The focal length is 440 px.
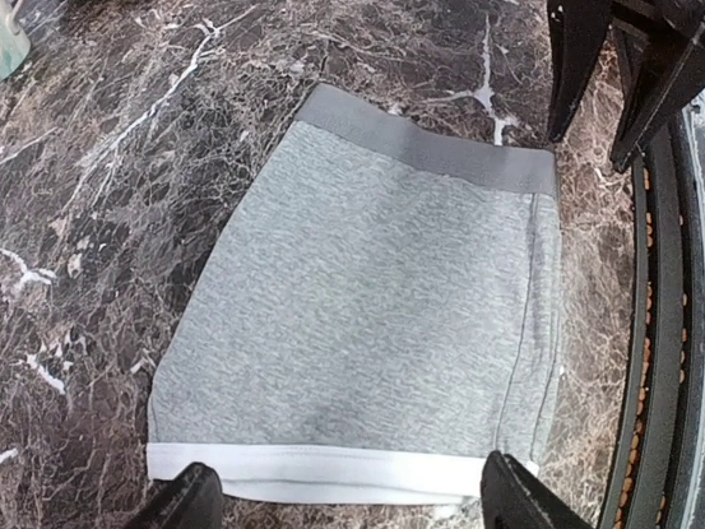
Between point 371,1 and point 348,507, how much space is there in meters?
0.359

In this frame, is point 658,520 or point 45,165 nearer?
point 658,520

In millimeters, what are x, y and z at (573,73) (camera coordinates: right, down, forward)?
(96, -82, 161)

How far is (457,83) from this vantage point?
0.281m

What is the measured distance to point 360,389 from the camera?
0.682 feet

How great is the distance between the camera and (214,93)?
28.3cm

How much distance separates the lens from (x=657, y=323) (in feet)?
0.702

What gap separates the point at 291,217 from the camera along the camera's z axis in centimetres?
23.5

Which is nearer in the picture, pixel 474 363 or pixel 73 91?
pixel 474 363

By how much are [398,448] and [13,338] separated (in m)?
0.242

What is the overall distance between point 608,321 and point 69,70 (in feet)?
1.493

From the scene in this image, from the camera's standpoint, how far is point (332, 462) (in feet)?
0.639

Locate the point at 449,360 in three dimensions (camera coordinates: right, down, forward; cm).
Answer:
(4.8, 4.8, 21.2)

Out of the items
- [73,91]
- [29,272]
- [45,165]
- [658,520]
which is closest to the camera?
[658,520]

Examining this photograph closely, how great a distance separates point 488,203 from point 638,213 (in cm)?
10.6

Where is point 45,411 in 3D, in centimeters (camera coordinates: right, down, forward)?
(-17.8, 8.7, 20.2)

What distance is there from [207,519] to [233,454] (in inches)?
4.81

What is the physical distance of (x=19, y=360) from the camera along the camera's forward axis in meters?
0.213

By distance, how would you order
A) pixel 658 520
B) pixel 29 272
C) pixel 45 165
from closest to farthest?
pixel 658 520 < pixel 29 272 < pixel 45 165

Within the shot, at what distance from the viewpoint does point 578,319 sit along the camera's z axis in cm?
21.7

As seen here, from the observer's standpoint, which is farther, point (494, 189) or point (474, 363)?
point (494, 189)

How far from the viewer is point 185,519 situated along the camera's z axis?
0.232 feet

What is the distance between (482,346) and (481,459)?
58mm
